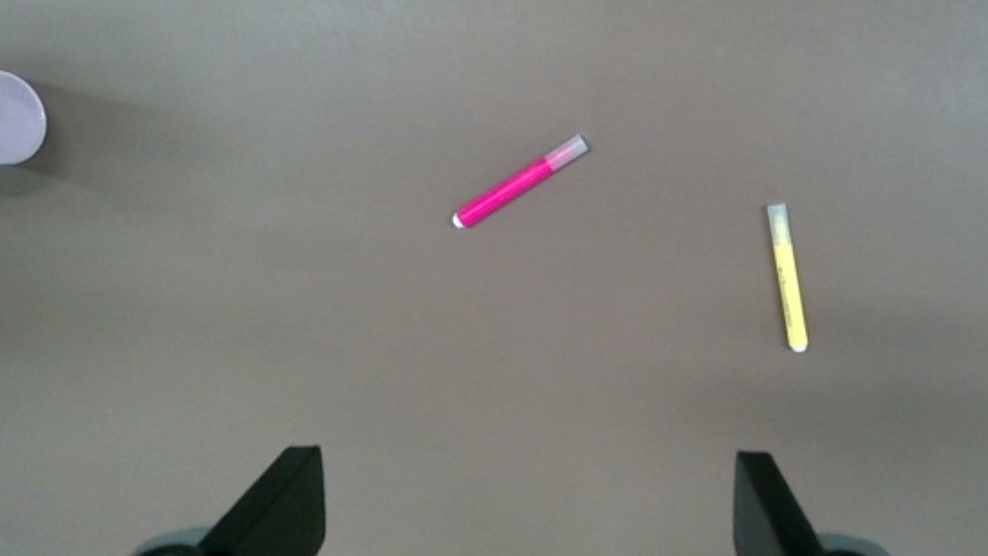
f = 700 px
Q1. how much further does the gripper need to advance to be level with the pink pen
[meters] Just the number.
A1. 0.443

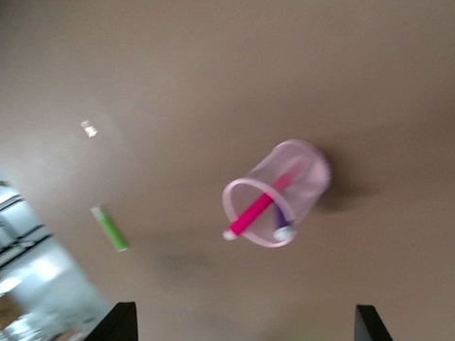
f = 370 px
Q2. how much further does the gripper need to advance to be level with the pink pen
[meters] Just the number.
A2. 0.274

